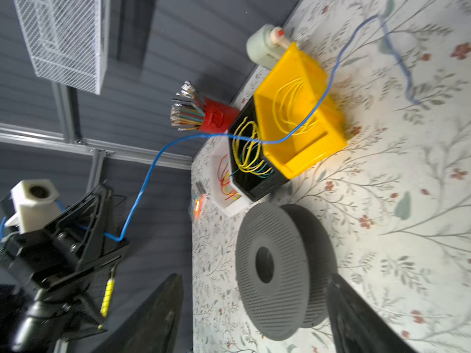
If one arm comes in from the left edge of the photo and another from the right, which arm is nearer to the black perforated plastic spool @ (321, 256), right or left? right
Gripper's leading side when heading for the black perforated plastic spool, camera view: left or right? right
